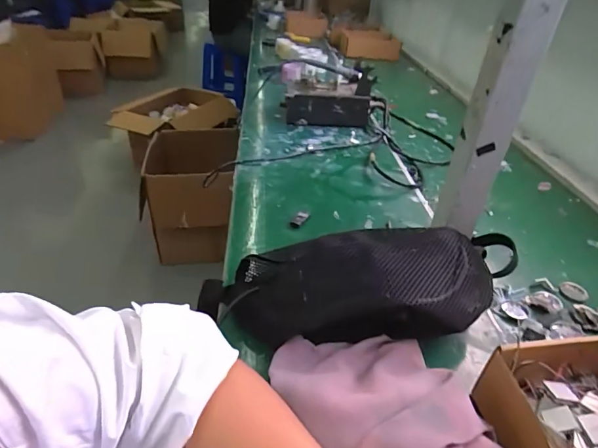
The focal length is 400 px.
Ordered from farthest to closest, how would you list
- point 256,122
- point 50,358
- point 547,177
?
point 256,122 → point 547,177 → point 50,358

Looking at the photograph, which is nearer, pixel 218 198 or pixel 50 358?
pixel 50 358

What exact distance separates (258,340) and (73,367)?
0.598ft

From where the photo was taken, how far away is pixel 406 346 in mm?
394

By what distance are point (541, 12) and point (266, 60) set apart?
3.590 feet

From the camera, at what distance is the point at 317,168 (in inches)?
28.66

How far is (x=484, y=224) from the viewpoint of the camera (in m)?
0.64

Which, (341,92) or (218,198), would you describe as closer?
(341,92)

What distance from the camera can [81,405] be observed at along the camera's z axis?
235mm

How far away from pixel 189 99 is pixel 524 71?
249.9cm

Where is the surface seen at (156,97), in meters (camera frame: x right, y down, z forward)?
(-0.912, -0.807, 2.571)

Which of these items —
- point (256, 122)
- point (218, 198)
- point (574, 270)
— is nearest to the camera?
point (574, 270)

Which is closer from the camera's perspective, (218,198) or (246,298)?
(246,298)

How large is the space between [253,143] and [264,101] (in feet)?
0.85

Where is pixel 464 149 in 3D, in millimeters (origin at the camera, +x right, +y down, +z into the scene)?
(189, -85, 459)

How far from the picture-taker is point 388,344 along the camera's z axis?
396mm

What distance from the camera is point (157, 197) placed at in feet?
4.82

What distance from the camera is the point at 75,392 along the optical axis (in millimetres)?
232

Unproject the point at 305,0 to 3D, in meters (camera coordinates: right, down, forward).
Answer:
(0.039, -1.404, 2.528)

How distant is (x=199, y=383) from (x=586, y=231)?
644 millimetres

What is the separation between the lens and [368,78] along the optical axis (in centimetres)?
85.3

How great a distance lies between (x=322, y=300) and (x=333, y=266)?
0.04 meters

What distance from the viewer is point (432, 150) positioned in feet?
2.82
